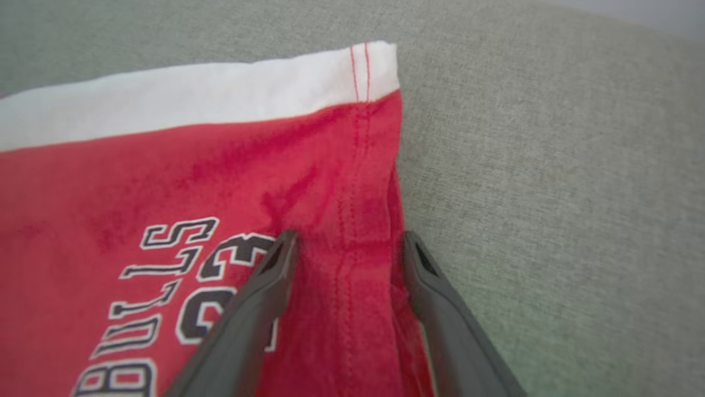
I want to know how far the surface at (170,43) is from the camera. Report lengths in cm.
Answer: About 12.8 centimetres.
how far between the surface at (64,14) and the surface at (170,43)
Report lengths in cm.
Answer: About 10.1 centimetres.
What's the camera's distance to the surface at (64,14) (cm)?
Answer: About 15.2 centimetres.
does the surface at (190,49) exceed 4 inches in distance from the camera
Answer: Yes.
